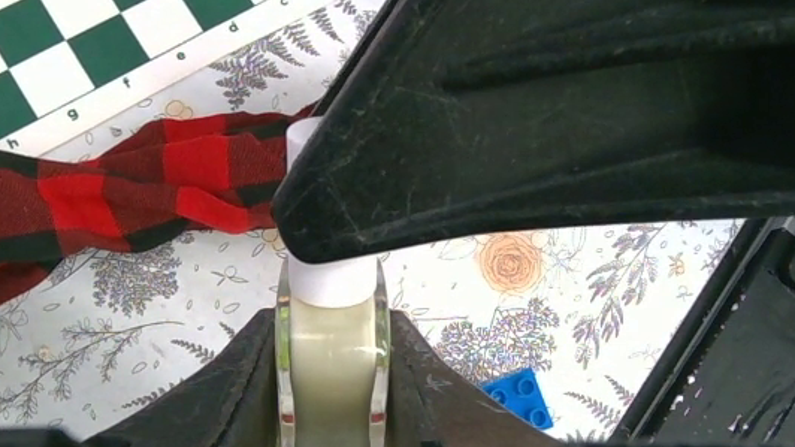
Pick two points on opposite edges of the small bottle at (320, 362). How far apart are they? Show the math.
Physical size ~ 2.0 cm
Edges: (277, 362), (387, 362)
Size in the image = 387 - 277 = 110 px
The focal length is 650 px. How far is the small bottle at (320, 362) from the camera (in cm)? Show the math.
Depth = focal length * physical size / size in the image = 650 * 2.0 / 110 = 11.8 cm
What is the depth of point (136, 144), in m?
0.36
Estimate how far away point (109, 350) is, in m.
0.35
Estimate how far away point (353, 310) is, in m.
0.11
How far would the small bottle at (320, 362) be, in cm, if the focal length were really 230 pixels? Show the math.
Depth = focal length * physical size / size in the image = 230 * 2.0 / 110 = 4.2 cm
